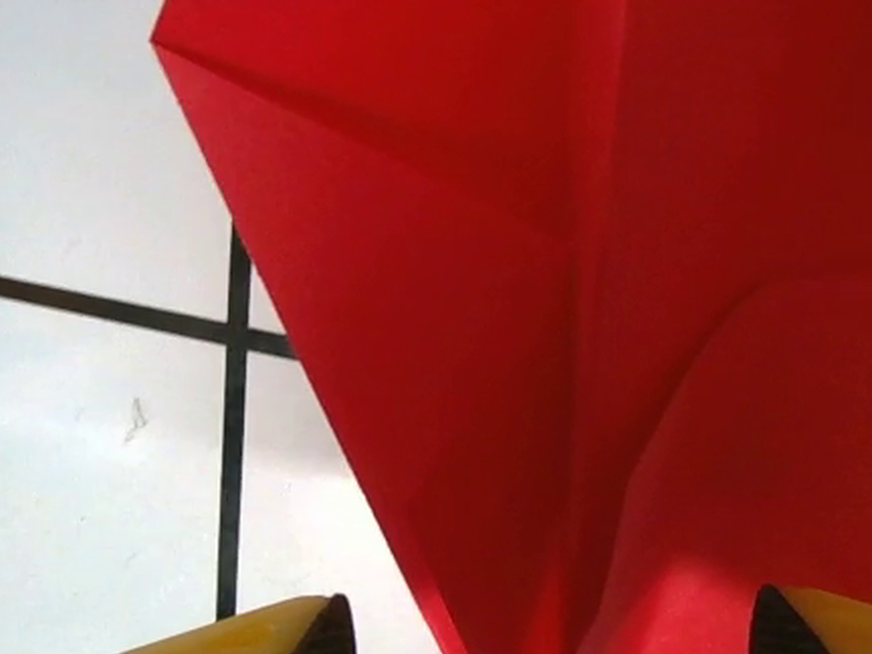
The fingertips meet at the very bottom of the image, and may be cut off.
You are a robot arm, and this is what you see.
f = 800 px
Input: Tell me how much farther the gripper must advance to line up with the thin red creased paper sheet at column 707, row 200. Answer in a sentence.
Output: Moving straight along its axis, the tool tip reaches the level of the thin red creased paper sheet at column 707, row 200 after 0.030 metres.
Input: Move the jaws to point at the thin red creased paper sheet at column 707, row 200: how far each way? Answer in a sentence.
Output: The end effector points straight at the thin red creased paper sheet at column 707, row 200 after shifting 0.020 metres to the right and 0.043 metres up.
